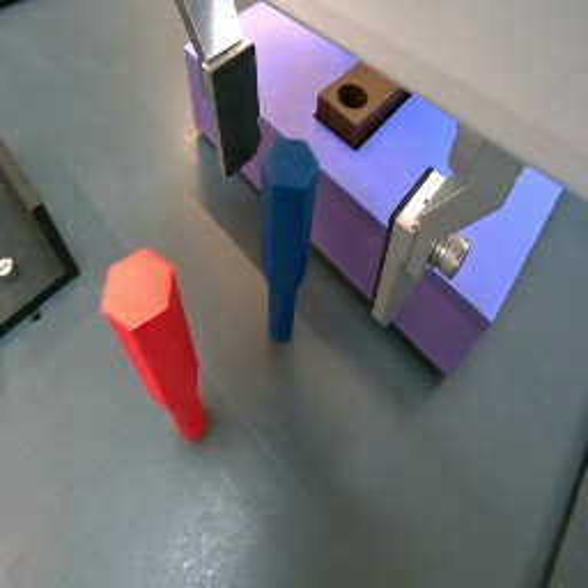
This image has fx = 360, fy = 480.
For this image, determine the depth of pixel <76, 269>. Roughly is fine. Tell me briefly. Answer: I'd estimate 224 millimetres.
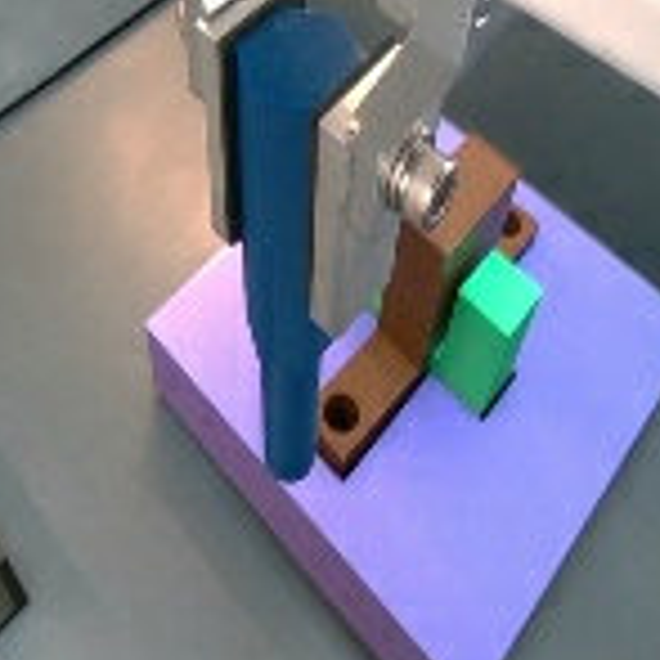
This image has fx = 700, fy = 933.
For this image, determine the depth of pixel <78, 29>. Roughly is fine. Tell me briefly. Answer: I'd estimate 575 millimetres.
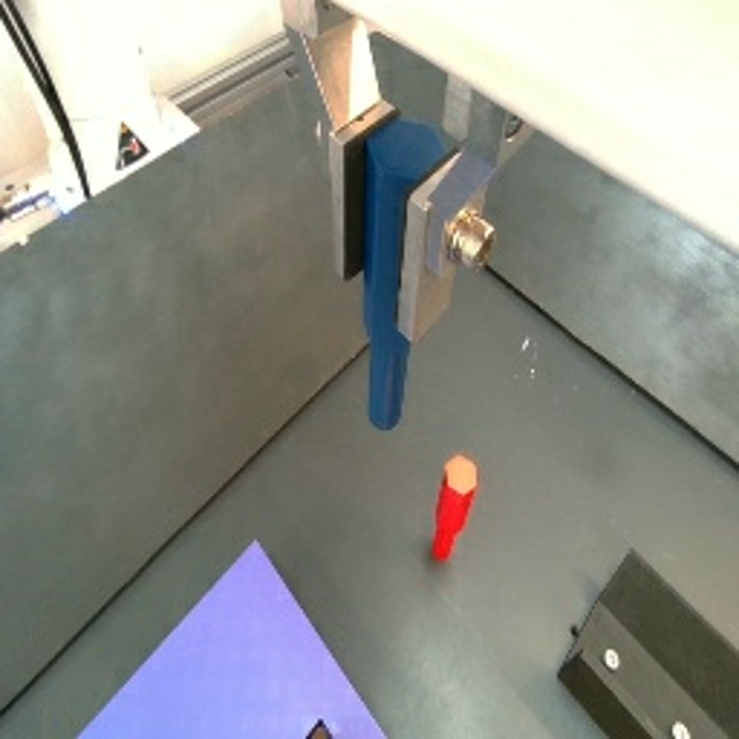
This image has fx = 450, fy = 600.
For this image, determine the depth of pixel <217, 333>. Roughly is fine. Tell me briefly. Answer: I'd estimate 397 millimetres.
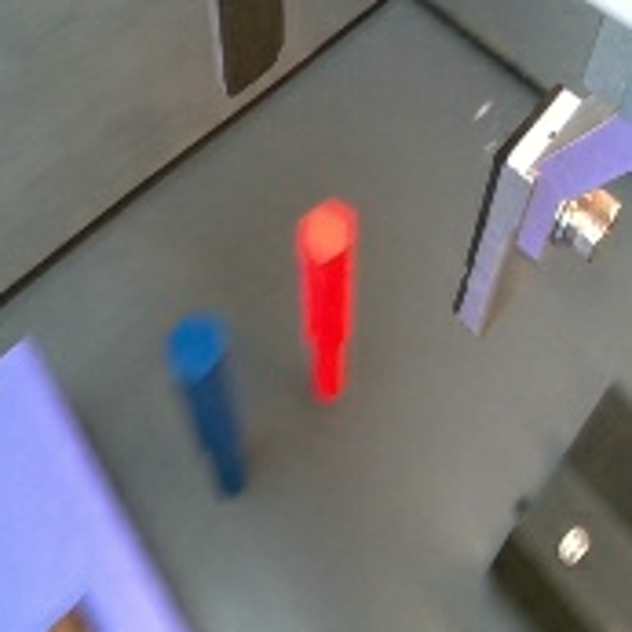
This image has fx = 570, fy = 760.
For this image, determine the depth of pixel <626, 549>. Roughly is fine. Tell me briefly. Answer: I'd estimate 273 millimetres.
